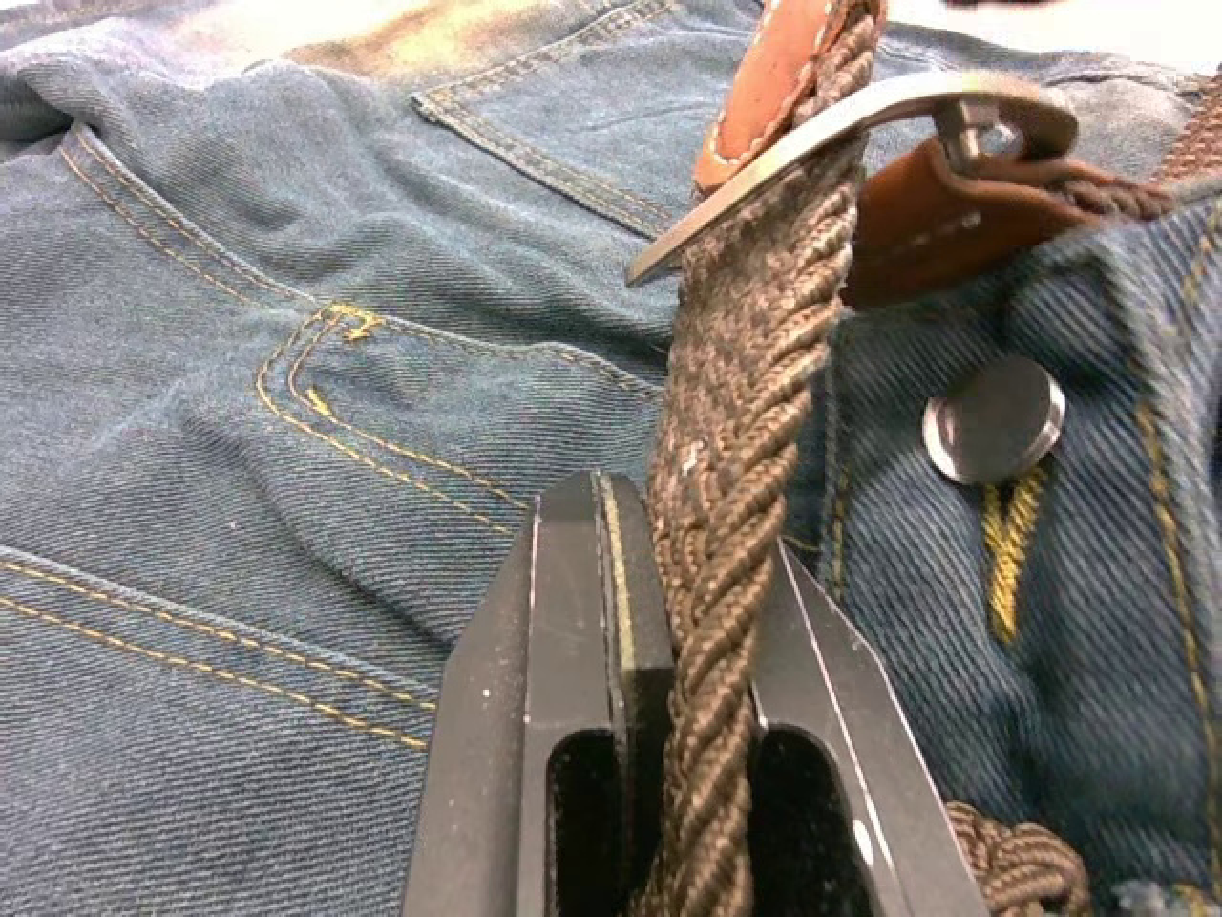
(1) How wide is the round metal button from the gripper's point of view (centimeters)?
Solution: approx. 1.6 cm
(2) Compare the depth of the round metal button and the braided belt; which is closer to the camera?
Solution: the braided belt
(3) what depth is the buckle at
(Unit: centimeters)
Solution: approx. 6.7 cm
